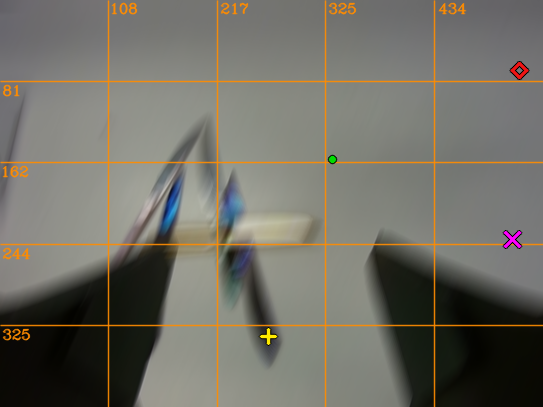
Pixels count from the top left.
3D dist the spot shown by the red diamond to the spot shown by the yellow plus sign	43.7 cm
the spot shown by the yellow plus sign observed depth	36.6 cm
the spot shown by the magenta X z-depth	35.6 cm
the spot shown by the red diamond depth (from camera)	40.4 cm
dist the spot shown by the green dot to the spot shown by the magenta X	21.3 cm
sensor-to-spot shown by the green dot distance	41.3 cm
